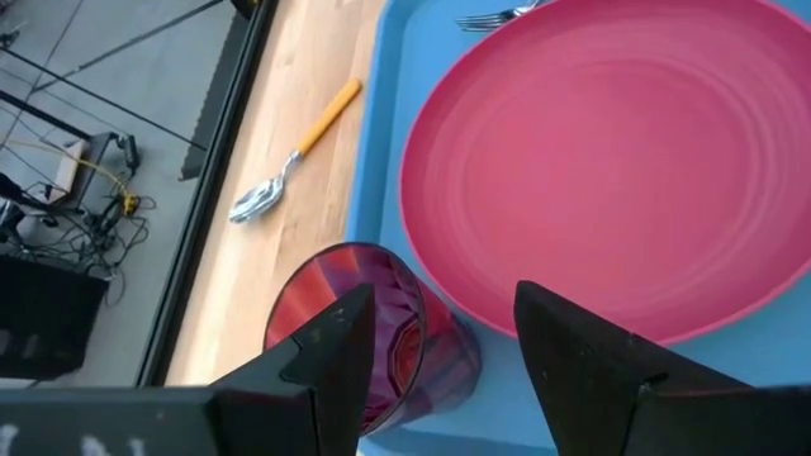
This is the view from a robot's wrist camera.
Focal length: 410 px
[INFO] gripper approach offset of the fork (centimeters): 32.8
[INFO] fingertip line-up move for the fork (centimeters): 4.5 to the right, 10.8 up
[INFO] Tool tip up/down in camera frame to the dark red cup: down
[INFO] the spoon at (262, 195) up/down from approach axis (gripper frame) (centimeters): 5.1 down
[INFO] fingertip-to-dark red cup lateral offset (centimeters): 0.3 to the left
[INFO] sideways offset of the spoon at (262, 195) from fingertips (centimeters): 15.9 to the left
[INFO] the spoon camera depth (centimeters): 41.3
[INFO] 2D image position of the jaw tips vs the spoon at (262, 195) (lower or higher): lower
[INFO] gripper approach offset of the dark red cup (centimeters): 4.9
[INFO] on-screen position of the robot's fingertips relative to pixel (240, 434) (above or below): above
